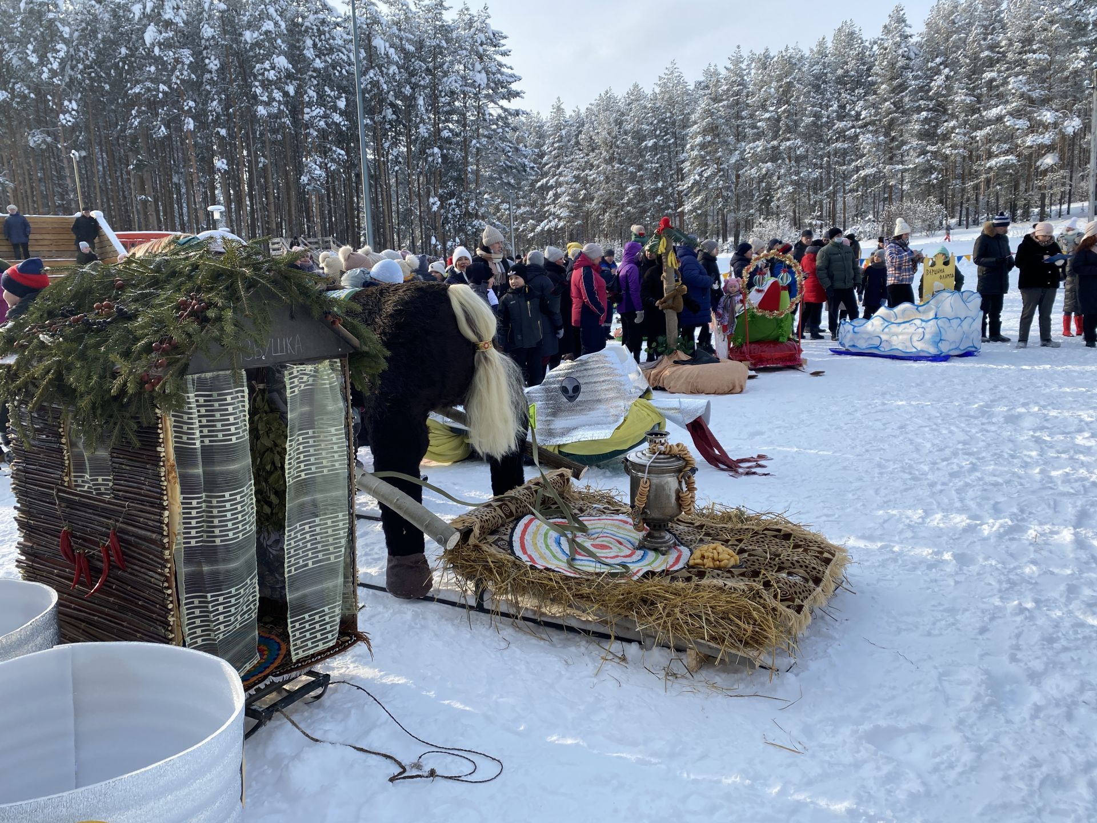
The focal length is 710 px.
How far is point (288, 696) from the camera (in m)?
2.598
